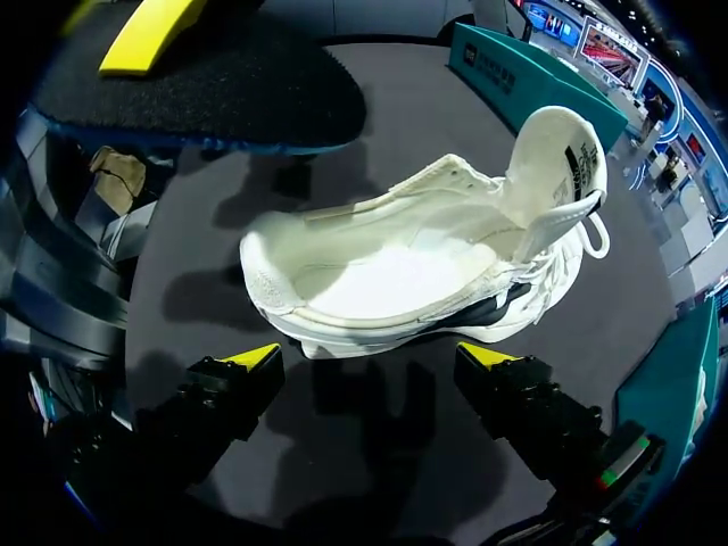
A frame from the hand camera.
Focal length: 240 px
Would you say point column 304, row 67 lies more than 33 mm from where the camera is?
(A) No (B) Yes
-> B
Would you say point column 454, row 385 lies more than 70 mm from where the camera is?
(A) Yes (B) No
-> A
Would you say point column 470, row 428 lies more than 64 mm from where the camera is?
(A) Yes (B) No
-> A
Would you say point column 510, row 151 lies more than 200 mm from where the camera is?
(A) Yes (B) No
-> A
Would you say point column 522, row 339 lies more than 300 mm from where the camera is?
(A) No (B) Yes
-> A
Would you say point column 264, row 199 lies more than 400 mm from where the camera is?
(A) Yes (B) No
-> B
